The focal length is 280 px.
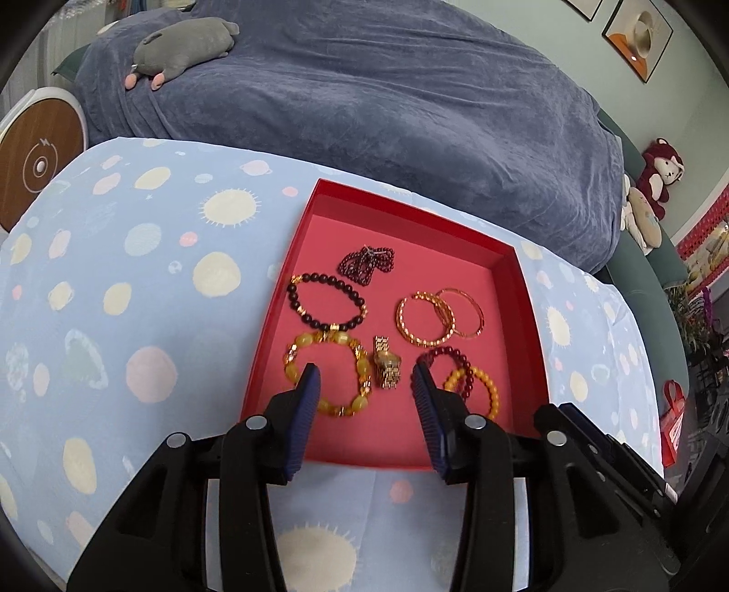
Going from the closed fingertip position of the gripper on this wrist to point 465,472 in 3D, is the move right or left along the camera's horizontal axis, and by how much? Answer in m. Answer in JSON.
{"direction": "right", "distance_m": 0.028}

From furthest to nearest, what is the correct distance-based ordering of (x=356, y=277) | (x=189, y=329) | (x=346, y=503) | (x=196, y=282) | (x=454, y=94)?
(x=454, y=94), (x=356, y=277), (x=196, y=282), (x=189, y=329), (x=346, y=503)

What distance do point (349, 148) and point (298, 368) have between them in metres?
0.651

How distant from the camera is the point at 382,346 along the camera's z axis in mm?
233

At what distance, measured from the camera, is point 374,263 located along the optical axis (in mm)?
274

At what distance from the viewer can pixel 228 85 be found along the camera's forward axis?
56.0cm

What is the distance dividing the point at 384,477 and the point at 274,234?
0.796 feet

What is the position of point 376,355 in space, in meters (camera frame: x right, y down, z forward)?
(0.009, 0.048, 0.223)

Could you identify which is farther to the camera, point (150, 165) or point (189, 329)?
point (150, 165)

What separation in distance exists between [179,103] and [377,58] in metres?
0.704

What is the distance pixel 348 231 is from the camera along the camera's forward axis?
11.65 inches

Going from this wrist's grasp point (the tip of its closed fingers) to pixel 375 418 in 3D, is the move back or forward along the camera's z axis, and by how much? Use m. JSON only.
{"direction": "forward", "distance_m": 0.071}

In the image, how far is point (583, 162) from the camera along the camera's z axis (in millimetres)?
871

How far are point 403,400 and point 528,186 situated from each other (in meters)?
0.860

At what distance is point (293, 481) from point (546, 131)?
1.377 metres

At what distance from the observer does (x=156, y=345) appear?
17.6 centimetres

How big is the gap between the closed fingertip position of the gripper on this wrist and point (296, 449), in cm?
6.0

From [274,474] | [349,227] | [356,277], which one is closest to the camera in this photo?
[274,474]

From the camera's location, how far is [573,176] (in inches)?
34.48

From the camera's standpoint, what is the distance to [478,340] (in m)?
0.272

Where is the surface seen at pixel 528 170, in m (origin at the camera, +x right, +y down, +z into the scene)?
(0.562, -0.433, 0.778)

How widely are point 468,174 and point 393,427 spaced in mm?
752

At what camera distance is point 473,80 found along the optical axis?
0.796m

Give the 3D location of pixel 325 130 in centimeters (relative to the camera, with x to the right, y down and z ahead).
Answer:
(-10.5, -43.8, 64.3)

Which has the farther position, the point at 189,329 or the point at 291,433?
the point at 189,329

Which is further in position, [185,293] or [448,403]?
[185,293]

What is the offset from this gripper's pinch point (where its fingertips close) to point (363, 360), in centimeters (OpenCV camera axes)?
(-0.1, 1.6, 8.9)
